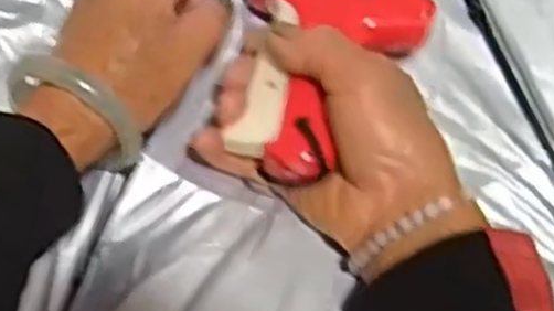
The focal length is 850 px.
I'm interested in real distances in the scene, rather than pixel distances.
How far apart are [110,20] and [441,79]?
0.174 meters

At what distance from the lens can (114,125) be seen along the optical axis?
0.367m

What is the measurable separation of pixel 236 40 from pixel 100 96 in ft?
0.359

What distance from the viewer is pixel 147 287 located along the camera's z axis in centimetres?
38.7

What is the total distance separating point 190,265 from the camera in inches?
15.53

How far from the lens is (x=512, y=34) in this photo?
0.453 metres

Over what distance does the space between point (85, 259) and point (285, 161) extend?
0.347 ft

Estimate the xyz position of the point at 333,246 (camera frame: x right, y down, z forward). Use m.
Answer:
(0.025, 0.042, 0.394)

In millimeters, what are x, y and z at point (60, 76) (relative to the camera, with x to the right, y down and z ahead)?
(-94, -34, 363)

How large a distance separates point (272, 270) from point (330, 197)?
0.043 m

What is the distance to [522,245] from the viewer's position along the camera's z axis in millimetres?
366

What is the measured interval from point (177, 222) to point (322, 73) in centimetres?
9.7

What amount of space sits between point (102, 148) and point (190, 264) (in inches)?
2.71

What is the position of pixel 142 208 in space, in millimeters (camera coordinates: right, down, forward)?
(-65, 26, 408)

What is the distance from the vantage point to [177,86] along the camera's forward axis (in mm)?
394

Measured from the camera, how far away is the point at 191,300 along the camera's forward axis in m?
0.384

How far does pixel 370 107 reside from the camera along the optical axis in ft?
1.241

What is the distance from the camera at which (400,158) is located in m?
0.373
